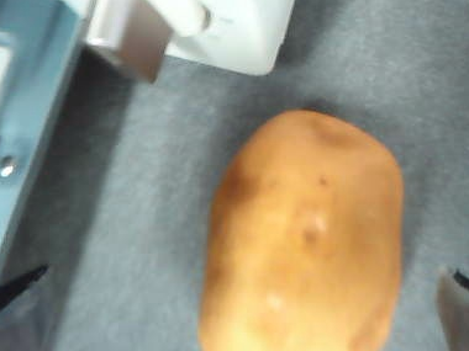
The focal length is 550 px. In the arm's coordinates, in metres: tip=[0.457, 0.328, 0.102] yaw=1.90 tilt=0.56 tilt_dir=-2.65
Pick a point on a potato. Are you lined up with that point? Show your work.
Potato: pixel (304, 253)
Going straight down, the gripper lands at: (265, 279)
Gap right in the image ≈ 0.011 m
Gap up in the image ≈ 0.008 m
Image right, in the arm's axes = (cos(yaw), sin(yaw)) = (cos(1.90), sin(1.90)) = (-0.323, 0.946)
Image up, in the arm's axes = (-sin(yaw), cos(yaw)) = (-0.946, -0.323)
Move = gap right * image right + gap up * image up = 0.011 * (-0.323, 0.946) + 0.008 * (-0.946, -0.323) = (-0.011, 0.008) m
Goal = tip + move = (0.457, 0.328) + (-0.011, 0.008) = (0.446, 0.336) m
Length of the move = sqrt((-0.011)^2 + 0.008^2) = 0.014 m
Lined up (within 0.02 m)? 0.014 < 0.02, so yes
